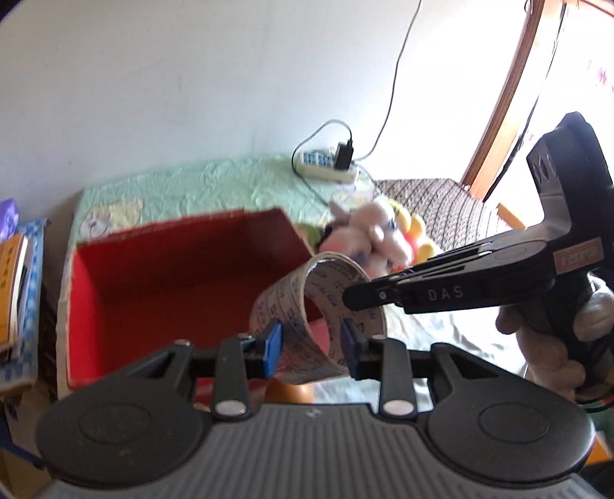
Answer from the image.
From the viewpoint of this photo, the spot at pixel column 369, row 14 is fifty-two centimetres away.
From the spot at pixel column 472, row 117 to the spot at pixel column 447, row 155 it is twenty-two centimetres.
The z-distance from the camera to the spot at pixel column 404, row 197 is ninety-six centimetres.
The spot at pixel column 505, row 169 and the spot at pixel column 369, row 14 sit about one hundred twenty-three centimetres from each other.
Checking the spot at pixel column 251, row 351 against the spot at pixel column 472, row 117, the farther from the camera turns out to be the spot at pixel column 472, row 117.
